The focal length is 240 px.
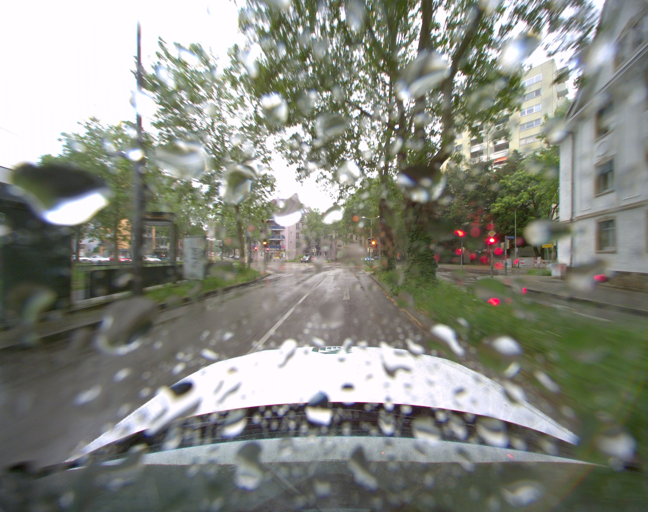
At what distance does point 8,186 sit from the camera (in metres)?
4.62

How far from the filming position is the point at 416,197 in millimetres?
9064

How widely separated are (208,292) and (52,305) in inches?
180

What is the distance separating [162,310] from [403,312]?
693cm

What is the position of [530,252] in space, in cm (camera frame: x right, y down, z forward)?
(3844, -37, 4616)

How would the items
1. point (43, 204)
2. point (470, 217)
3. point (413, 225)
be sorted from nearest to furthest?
point (43, 204)
point (413, 225)
point (470, 217)

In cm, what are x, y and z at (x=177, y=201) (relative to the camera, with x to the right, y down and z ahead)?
(-1013, -353, 1624)

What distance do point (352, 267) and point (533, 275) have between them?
85.4ft

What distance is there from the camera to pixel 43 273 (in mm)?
5243

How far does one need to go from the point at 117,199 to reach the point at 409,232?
31.5 metres

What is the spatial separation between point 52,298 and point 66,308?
0.48m

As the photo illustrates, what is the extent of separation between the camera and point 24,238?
15.9ft

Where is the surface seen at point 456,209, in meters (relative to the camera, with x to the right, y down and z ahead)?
(21.57, -7.52, 41.00)

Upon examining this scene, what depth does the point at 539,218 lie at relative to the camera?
3667 cm

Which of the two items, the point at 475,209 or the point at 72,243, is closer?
the point at 72,243

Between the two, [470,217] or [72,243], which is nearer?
[72,243]

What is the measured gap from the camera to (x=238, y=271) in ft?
52.2

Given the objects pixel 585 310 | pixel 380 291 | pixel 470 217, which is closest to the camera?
pixel 585 310

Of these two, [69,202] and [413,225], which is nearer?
[69,202]

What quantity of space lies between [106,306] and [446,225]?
152ft

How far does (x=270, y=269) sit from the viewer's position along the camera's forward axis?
23261 mm

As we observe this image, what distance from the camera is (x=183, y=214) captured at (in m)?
54.2

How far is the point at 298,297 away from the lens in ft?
29.9
